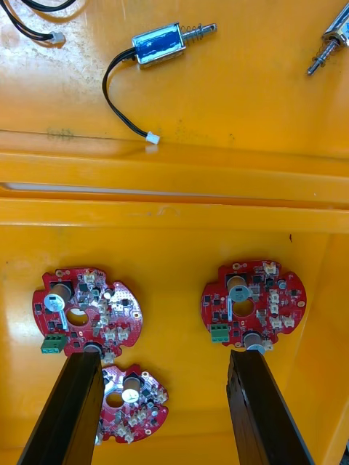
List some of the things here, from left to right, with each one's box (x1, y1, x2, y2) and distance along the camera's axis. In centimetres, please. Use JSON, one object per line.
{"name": "red circuit board", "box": [33, 267, 143, 363], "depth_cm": 23.1}
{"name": "red circuit board", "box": [97, 365, 168, 443], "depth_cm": 27.9}
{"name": "blue solenoid", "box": [103, 23, 217, 144], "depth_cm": 16.9}
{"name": "red circuit board", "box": [201, 260, 307, 349], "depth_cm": 24.2}

